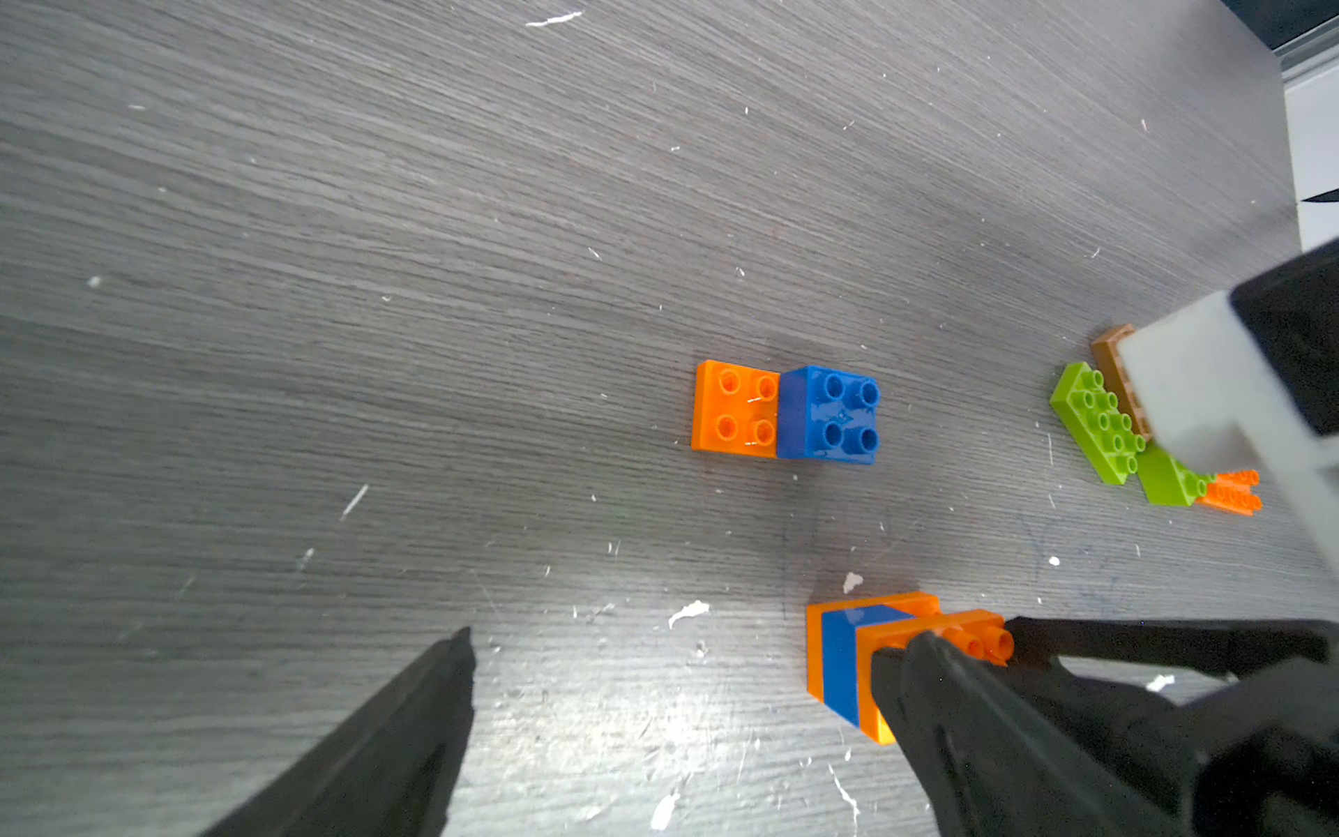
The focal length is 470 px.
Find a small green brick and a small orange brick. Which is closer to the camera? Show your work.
Small green brick: at (1081, 402), depth ≈ 26.0 cm
Small orange brick: at (736, 390), depth ≈ 17.7 cm
Compare the depths: 17.7 < 26.0
Answer: small orange brick
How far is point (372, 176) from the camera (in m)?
0.149
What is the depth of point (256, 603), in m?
0.126
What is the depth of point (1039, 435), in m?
0.262
